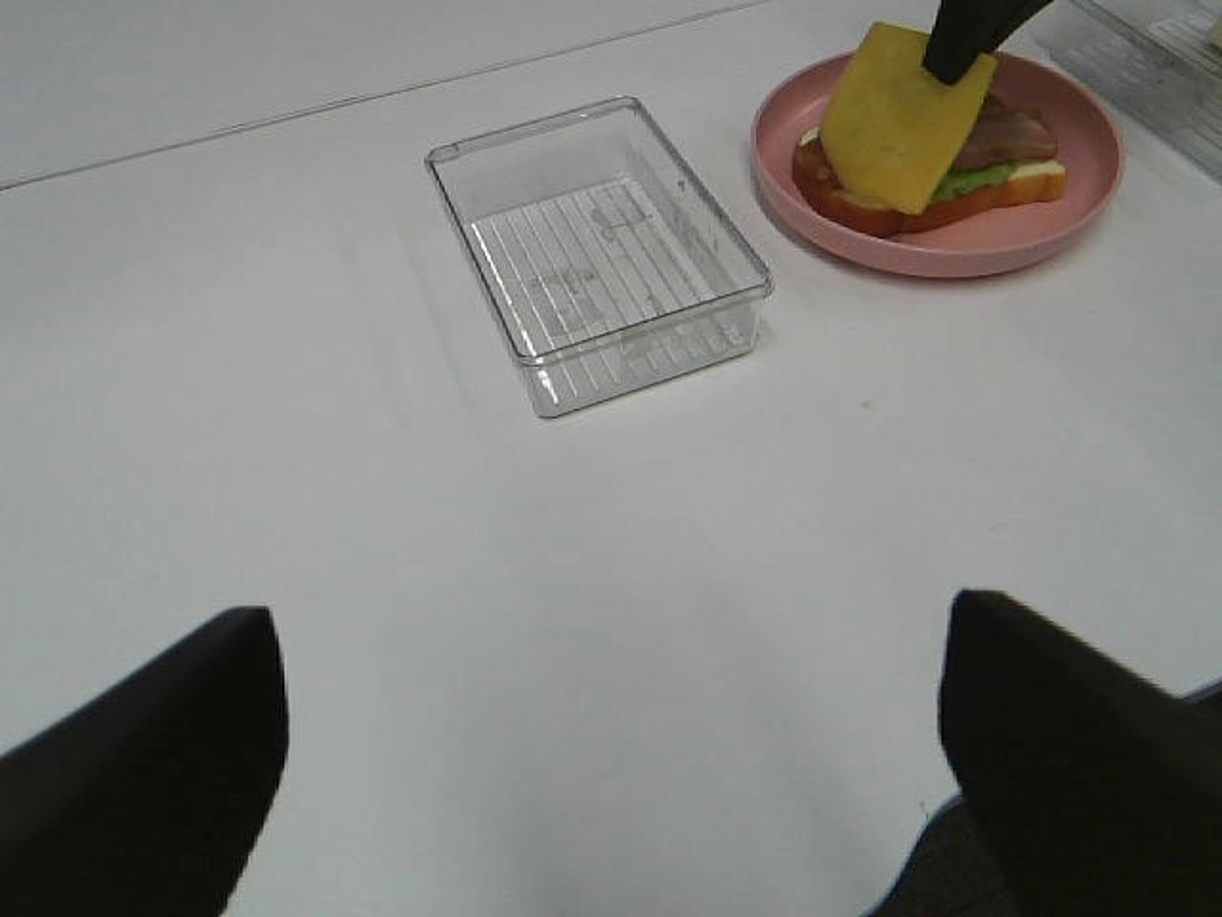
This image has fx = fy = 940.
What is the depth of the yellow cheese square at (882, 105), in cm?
53.4
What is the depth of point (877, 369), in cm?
48.0
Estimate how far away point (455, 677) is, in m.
0.384
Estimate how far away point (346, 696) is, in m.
0.382
